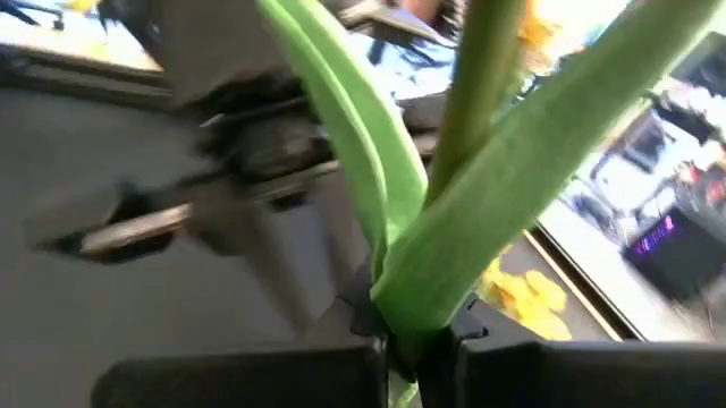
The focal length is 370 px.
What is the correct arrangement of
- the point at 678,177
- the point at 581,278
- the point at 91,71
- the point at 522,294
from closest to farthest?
the point at 522,294 → the point at 91,71 → the point at 581,278 → the point at 678,177

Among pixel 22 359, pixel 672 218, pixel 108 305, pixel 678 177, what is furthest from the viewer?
pixel 678 177

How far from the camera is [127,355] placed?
10.09 inches

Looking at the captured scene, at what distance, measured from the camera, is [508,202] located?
0.208ft

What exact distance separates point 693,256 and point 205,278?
3.113 metres

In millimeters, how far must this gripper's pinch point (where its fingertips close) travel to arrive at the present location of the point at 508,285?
365

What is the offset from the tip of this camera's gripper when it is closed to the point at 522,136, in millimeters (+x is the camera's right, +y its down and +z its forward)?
(14, -30, -48)

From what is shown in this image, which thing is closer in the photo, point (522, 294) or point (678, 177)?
point (522, 294)

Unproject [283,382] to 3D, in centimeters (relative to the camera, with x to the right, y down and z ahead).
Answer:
(-0.9, 1.7, 3.6)

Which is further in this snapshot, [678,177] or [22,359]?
[678,177]

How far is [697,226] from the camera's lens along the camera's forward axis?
240.2 centimetres

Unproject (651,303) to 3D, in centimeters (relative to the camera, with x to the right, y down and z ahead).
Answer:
(187.3, 65.8, 243.7)

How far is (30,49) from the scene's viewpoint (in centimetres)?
46.9

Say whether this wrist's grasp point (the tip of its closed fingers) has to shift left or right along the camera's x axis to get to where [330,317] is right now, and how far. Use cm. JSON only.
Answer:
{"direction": "left", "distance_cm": 1.8}

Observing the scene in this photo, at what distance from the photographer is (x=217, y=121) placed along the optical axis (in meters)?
0.134

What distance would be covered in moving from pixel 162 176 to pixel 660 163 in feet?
11.817

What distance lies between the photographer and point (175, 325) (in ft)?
0.934

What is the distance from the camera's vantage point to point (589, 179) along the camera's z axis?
11.302ft

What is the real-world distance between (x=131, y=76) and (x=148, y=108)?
0.062 meters

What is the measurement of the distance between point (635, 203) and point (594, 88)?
3763mm

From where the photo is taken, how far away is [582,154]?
0.060 meters

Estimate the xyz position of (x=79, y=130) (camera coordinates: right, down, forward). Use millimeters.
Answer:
(-331, -84, 414)

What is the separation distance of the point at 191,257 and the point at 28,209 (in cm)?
14.0

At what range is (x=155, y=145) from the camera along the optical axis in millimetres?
442

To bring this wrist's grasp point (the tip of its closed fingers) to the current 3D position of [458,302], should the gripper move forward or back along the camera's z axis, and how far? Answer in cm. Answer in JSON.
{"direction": "back", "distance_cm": 3.8}

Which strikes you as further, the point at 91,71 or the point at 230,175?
the point at 91,71
